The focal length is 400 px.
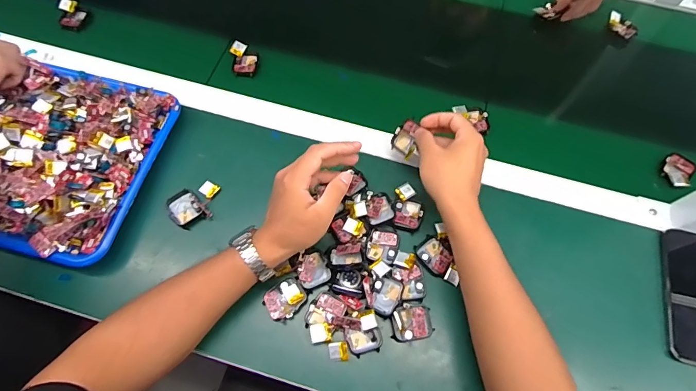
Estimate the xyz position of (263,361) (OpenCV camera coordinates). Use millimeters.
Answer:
(-93, 184, 439)

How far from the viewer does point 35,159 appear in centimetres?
46.8

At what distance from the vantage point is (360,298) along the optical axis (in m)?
0.451

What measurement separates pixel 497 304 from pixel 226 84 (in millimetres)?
467

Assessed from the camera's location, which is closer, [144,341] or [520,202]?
[144,341]

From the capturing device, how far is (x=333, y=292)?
45.6 cm

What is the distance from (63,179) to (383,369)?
1.413ft

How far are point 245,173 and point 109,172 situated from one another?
0.161 metres

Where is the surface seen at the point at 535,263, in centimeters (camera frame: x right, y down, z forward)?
(24.4, 8.9, 51.6)

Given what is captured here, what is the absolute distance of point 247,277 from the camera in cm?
41.2

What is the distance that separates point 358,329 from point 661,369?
1.126 ft

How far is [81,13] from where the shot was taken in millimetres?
612

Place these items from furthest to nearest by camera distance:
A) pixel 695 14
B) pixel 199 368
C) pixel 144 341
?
pixel 199 368, pixel 695 14, pixel 144 341

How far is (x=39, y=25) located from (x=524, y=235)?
0.901 m

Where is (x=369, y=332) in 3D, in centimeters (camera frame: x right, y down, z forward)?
(2.4, 14.9, 43.3)

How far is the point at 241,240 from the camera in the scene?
1.382ft

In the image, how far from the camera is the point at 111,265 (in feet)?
1.562

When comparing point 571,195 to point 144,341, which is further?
point 571,195

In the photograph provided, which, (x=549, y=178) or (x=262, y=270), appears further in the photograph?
(x=549, y=178)

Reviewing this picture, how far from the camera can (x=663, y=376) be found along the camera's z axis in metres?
0.442

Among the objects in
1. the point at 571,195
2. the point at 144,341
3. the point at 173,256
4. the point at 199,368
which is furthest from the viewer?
the point at 199,368

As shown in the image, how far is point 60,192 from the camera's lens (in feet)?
1.516

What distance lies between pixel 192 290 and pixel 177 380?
0.811 meters
